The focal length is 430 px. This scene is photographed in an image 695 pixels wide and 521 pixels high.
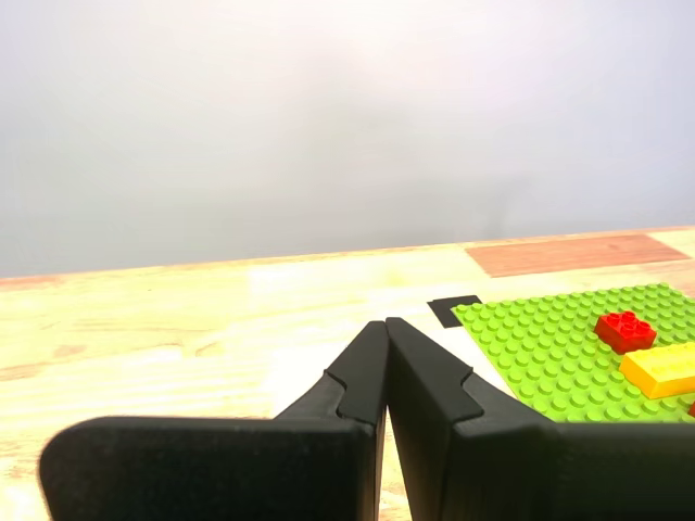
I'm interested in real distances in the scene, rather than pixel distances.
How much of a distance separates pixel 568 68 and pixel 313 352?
102.0 centimetres

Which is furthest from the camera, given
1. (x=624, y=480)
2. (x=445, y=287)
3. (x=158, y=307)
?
(x=445, y=287)

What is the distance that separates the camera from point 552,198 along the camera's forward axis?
1.178 meters

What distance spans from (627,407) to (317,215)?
0.833m

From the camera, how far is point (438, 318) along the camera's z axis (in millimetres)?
406

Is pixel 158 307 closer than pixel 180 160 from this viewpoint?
Yes

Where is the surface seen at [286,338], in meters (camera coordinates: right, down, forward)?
(-0.051, 0.069, 0.374)

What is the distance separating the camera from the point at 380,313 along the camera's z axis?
411 mm

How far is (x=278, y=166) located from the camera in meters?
0.986

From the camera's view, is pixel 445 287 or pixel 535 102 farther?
pixel 535 102

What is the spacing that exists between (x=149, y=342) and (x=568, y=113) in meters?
1.107

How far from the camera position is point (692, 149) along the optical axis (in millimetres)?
1184

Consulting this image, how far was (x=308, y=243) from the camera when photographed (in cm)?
109.3

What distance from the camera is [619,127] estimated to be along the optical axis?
3.655 ft

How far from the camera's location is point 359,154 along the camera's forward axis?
1.015 metres

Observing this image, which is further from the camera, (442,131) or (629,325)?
(442,131)

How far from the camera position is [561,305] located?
425 millimetres

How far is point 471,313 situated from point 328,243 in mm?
719

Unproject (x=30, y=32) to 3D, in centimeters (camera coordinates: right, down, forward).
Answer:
(-57.1, -41.5, 77.1)

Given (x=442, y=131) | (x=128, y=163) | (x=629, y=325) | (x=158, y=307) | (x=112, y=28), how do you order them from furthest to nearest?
1. (x=442, y=131)
2. (x=128, y=163)
3. (x=112, y=28)
4. (x=158, y=307)
5. (x=629, y=325)

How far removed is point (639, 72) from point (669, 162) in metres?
0.300

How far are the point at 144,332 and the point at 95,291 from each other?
0.108 metres

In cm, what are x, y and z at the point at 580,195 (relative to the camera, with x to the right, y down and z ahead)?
(66.2, -17.9, 119.0)
